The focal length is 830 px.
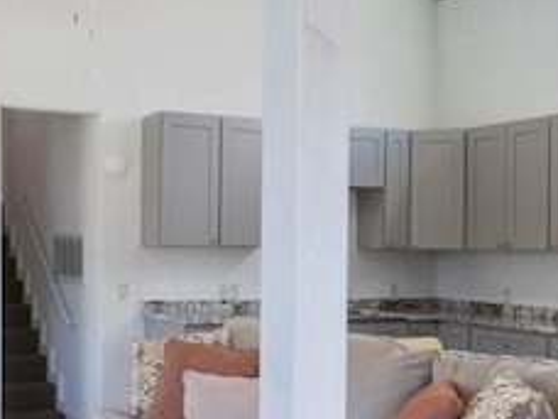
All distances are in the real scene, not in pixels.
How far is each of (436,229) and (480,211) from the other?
35cm

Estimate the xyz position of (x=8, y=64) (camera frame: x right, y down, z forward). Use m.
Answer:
(-1.82, -0.99, 5.46)

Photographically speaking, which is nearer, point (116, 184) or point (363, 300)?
point (116, 184)

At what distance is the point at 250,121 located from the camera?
6.17 m

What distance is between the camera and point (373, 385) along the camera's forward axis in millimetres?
3366

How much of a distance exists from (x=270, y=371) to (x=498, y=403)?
4.00 feet

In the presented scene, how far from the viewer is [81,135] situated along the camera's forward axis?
608cm

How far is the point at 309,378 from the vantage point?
153 centimetres

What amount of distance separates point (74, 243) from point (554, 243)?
3349mm

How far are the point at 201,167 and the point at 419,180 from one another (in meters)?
1.88

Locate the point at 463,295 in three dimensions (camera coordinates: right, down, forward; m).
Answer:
(1.44, 0.71, 7.22)

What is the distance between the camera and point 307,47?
5.09 feet

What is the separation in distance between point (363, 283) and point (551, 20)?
7.58 feet

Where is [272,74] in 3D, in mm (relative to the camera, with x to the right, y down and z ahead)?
(-19, -246, 1598)

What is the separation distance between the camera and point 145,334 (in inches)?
234

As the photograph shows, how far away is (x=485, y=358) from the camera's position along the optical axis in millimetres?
3210

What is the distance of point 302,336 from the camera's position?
153 cm

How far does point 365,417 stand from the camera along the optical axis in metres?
3.33

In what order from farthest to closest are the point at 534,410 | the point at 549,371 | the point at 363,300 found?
the point at 363,300, the point at 549,371, the point at 534,410

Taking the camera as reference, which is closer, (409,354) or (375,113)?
(409,354)

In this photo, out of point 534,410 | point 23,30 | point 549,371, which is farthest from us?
point 23,30

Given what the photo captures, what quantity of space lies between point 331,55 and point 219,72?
487 centimetres

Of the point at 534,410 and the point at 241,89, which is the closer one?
the point at 534,410
